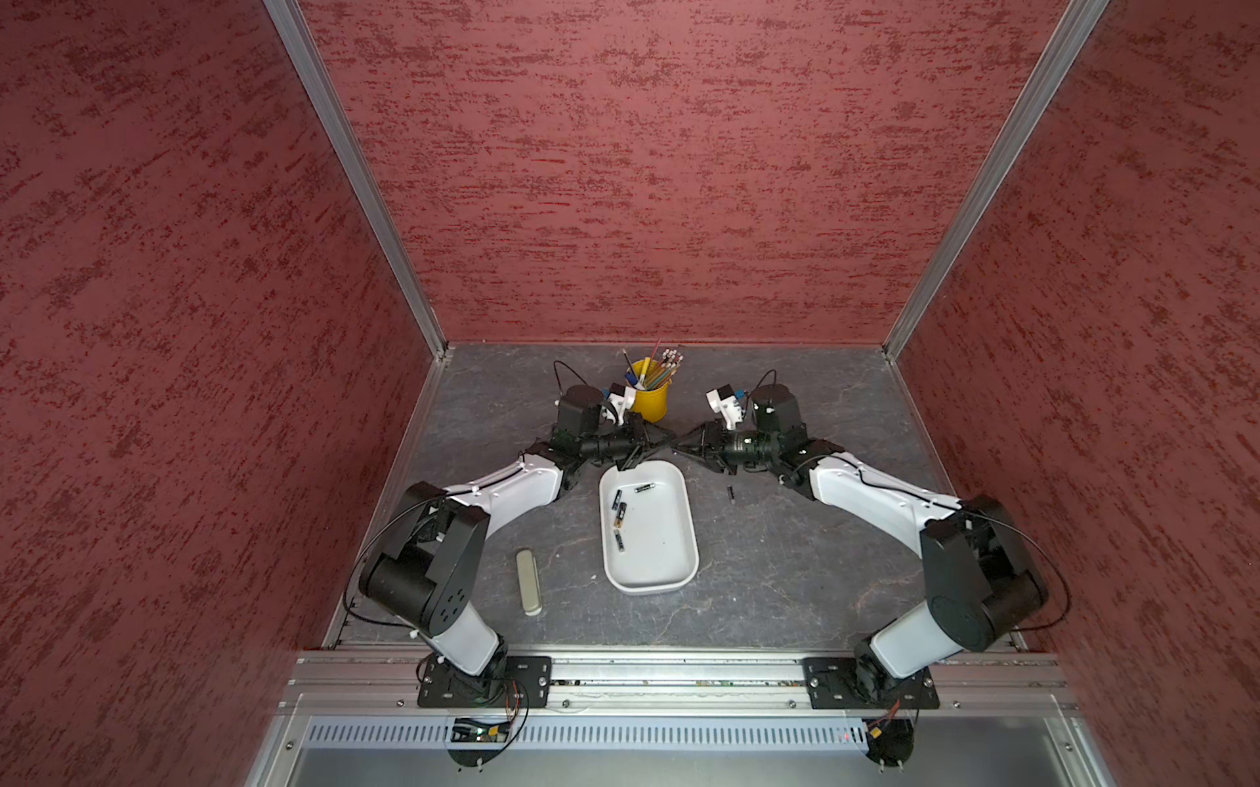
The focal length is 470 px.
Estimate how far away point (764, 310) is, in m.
1.19
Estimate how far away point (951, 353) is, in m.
1.05
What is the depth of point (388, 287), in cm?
105.1
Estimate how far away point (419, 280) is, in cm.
111.1
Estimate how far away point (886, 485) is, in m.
0.55
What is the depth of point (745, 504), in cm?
95.9
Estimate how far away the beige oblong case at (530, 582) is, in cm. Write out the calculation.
Physical size ≈ 11.4 cm
Edges: (525, 548), (534, 617)
Size in the image = √((534 - 525)² + (617 - 548)²) = 70 px
Distance = focal length · physical size / size in the image = 470 · 11.4 / 70 = 76.5 cm
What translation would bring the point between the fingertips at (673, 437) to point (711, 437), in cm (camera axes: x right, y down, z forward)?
5.9, -0.6, -6.6
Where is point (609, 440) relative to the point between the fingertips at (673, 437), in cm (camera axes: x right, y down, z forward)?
-10.7, -0.3, -8.4
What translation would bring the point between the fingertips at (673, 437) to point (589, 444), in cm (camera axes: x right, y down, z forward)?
-13.9, 0.3, -9.7
